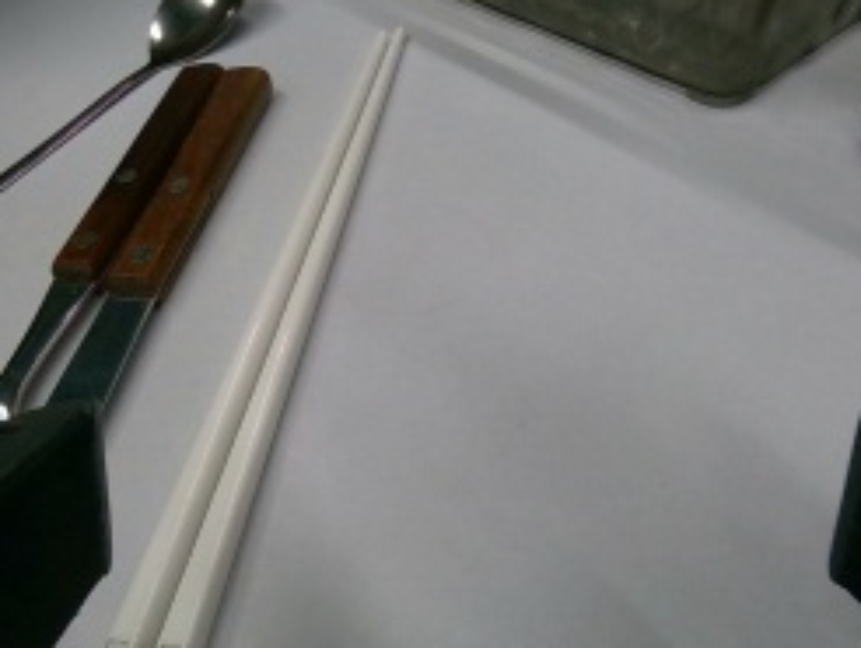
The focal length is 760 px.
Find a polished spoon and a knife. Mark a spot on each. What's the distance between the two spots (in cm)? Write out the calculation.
Polished spoon: pixel (197, 8), depth: about 27.2 cm
Knife: pixel (148, 264), depth: about 18.8 cm
Difference in the image plane: about 10.4 cm
Depth difference = 27.2 - 18.8 = 8.4 cm
Straight-line distance = sqrt(difference in the image plane^2 + depth difference^2) = sqrt(10.4^2 + 8.4^2) = 13.4 cm
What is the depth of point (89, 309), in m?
0.19
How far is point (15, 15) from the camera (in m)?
0.33
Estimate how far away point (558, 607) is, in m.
0.13
